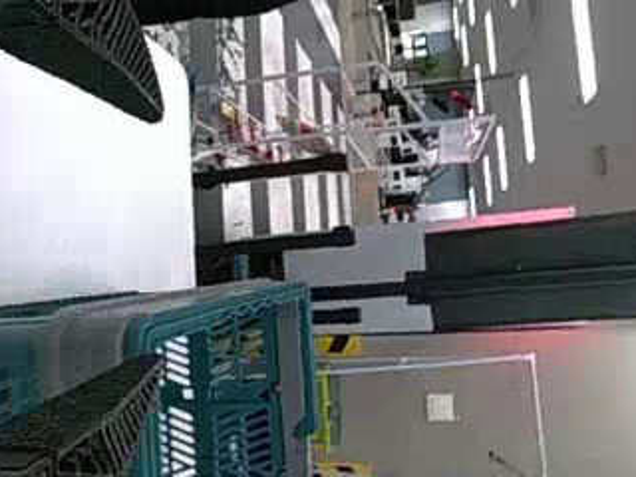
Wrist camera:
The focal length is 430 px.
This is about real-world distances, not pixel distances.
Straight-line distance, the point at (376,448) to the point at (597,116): 349 cm.
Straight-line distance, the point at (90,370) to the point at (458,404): 212 cm.
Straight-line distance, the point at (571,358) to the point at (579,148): 300 cm.
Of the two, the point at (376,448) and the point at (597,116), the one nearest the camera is the point at (376,448).
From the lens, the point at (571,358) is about 192 cm away.
